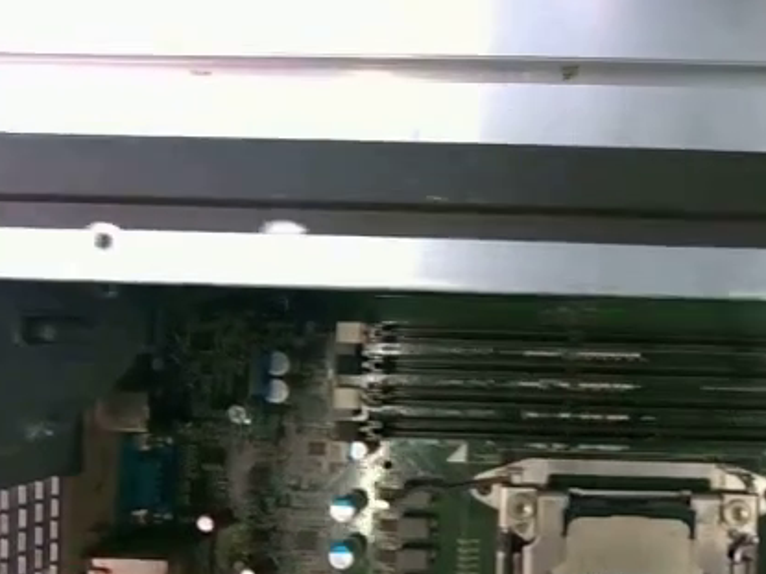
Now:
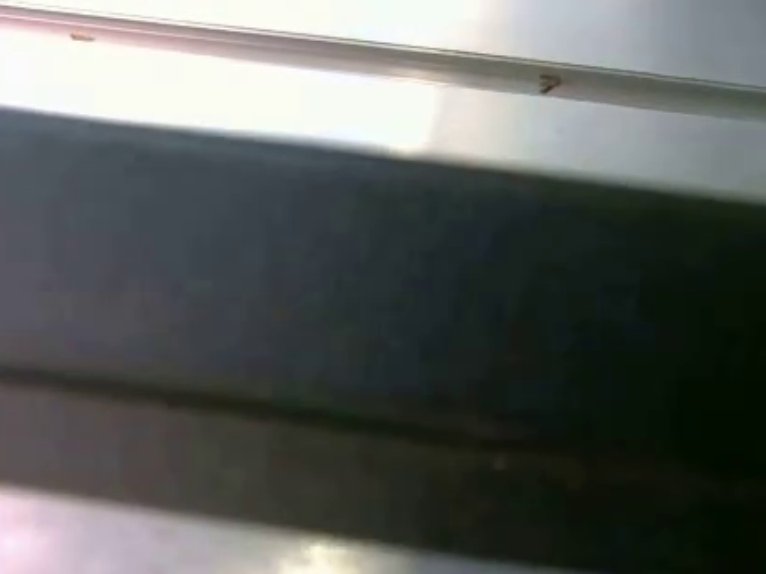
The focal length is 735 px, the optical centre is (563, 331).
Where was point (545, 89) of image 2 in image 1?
[566, 77]
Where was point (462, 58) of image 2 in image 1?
[496, 60]
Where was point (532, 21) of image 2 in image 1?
[549, 27]
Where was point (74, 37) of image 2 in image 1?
[194, 73]
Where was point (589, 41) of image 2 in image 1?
[595, 39]
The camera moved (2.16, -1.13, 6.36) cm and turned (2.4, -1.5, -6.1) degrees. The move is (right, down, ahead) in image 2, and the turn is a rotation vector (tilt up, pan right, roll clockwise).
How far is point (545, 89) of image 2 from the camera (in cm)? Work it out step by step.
Match in image 1: (566, 77)
Lens distortion: small
Corrected for the turn = (566, 77) rotated by (-2.4, 1.5, 6.1) degrees = (610, 113)
Disparity in x = 610 - 545 = 65 px
Pixels from centre = 610 - 563 = 47 px
Depth = (focal length * move right - pixels from centre * move ahead) / disparity = (735 * 2.16 - 47 * 6.36) / 65 = (1587.6 - 298.92) / 65 = 1288.68 / 65 = 19.8 cm
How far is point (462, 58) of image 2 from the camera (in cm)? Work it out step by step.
Match in image 1: (496, 60)
Lens distortion: small
Corrected for the turn = (496, 60) rotated by (-2.4, 1.5, 6.1) degrees = (543, 90)
Disparity in x = 543 - 462 = 81 px
Pixels from centre = 543 - 563 = -20 px
Depth = (focal length * move right - pixels from centre * move ahead) / disparity = (735 * 2.16 - (-20) * 6.36) / 81 = (1587.6 - (-127.2)) / 81 = 1714.8 / 81 = 21.2 cm
